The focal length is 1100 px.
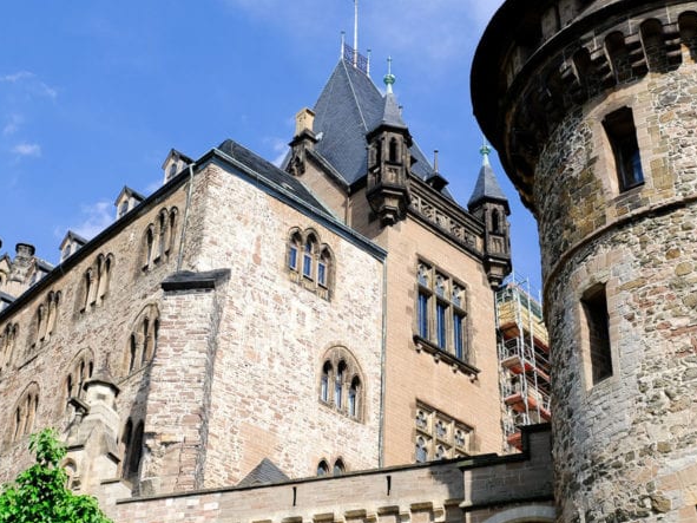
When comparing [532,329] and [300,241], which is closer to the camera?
[300,241]

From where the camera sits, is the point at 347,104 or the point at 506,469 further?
the point at 347,104

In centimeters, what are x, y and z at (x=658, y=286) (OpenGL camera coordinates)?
(388, -31, -1393)

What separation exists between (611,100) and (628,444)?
17.1 ft

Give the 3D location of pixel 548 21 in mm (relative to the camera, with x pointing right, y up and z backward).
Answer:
(3098, 3703, -17247)

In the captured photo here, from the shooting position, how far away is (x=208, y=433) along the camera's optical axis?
81.5 ft

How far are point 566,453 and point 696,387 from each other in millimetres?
2123

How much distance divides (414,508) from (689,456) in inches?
237

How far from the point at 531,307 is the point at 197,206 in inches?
999

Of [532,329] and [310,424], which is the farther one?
[532,329]

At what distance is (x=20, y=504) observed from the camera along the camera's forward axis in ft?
38.0

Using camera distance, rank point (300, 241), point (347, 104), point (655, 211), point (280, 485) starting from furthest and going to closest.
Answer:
1. point (347, 104)
2. point (300, 241)
3. point (280, 485)
4. point (655, 211)

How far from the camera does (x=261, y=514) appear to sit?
743 inches

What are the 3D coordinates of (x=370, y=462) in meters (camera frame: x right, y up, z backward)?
(0.58, -5.22, -28.57)

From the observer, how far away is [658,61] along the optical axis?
1567cm

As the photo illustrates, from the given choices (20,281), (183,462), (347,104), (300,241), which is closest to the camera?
(183,462)

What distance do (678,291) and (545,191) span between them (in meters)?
3.58

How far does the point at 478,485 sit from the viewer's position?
660 inches

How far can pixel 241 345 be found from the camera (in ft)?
88.2

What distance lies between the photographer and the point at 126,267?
3126 centimetres

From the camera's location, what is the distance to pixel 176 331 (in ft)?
86.2

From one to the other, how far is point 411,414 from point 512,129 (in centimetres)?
1443

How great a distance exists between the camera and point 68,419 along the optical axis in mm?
26155
